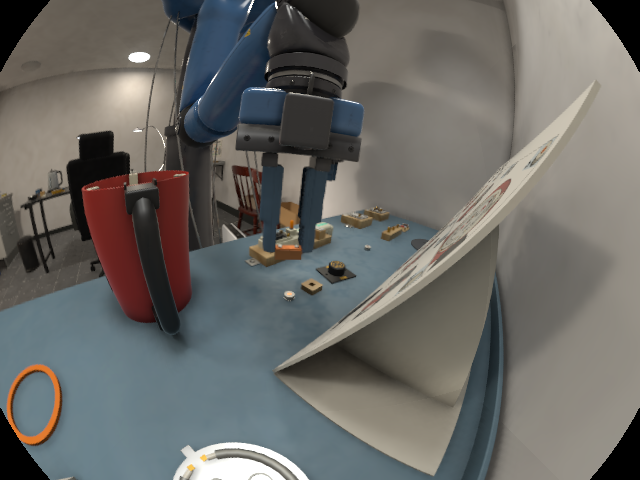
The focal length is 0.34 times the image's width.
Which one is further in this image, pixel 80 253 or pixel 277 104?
pixel 80 253

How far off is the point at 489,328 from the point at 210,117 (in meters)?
0.545

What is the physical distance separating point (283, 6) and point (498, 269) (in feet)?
2.079

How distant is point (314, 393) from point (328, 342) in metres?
0.101

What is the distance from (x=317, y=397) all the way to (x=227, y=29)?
568mm

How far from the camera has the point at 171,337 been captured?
0.203 m

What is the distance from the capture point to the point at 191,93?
10.90 inches

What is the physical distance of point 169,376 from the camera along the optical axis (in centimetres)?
15.6

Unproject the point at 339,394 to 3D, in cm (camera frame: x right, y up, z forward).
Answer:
(1.9, -15.3, 17.7)

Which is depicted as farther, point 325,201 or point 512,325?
point 325,201

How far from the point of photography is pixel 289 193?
230.8cm

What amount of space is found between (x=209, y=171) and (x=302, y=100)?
0.612m

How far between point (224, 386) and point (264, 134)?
229 mm

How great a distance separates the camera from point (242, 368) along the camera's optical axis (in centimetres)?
19.3

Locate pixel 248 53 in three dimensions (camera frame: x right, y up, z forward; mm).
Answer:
(-69, 180, 147)

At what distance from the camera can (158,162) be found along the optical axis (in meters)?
2.867

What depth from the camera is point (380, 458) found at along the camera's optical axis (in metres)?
0.113

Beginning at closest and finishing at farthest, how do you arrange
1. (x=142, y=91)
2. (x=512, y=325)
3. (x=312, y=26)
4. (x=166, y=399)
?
(x=312, y=26)
(x=166, y=399)
(x=512, y=325)
(x=142, y=91)

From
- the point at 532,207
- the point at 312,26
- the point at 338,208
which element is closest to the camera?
the point at 312,26

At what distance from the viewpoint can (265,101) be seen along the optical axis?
12.9 cm

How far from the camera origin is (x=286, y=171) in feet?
7.435

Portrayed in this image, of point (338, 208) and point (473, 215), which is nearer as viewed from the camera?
point (473, 215)

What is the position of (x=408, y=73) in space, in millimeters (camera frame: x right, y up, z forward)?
(394, 740, 712)
